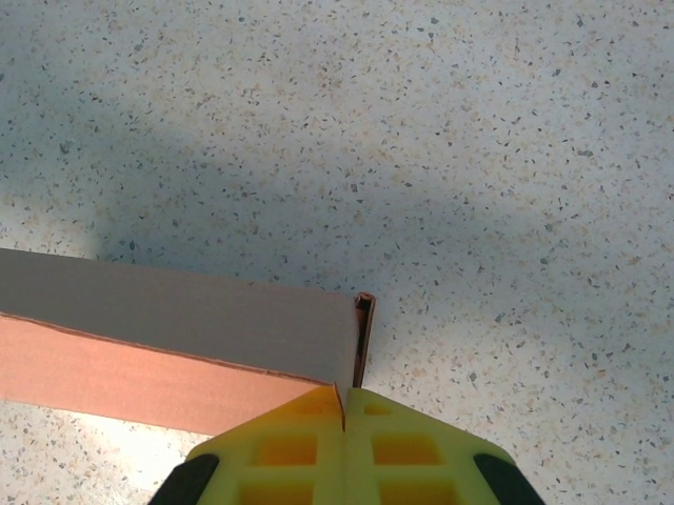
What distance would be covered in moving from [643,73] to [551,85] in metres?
0.048

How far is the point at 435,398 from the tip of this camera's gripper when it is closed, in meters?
0.121

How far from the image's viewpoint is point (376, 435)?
7.1 cm

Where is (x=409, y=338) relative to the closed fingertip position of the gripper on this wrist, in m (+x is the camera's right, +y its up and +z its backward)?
(0.034, -0.006, -0.112)

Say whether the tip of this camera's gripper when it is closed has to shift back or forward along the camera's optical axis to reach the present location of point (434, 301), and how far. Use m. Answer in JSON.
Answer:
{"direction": "forward", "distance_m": 0.113}

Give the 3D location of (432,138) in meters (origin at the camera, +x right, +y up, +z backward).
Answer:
(0.050, 0.063, -0.219)

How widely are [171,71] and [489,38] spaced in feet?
0.591

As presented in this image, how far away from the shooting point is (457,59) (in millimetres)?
224

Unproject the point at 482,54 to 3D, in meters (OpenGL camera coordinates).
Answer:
(0.079, 0.111, -0.223)

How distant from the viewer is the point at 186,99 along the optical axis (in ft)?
0.763

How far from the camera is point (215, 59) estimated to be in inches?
9.24

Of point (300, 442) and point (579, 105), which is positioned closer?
point (300, 442)

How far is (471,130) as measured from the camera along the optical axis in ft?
0.714

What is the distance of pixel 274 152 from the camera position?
22.4 cm

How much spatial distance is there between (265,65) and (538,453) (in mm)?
246

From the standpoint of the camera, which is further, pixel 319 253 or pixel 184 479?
pixel 319 253

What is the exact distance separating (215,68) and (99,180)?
0.091 m

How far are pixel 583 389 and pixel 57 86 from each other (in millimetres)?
330

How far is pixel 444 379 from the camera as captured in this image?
20.1 centimetres

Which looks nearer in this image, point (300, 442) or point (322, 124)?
point (300, 442)

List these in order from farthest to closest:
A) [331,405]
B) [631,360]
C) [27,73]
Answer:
[27,73] → [631,360] → [331,405]

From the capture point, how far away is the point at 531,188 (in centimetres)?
21.1

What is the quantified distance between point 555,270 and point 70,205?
262mm

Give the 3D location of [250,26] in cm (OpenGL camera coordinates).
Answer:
(-5.1, 13.3, -23.6)

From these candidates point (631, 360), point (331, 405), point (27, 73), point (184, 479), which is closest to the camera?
point (184, 479)

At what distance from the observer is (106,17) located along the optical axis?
244 mm

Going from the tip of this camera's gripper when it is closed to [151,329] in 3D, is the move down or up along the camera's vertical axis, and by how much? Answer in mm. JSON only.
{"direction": "up", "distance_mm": 19}
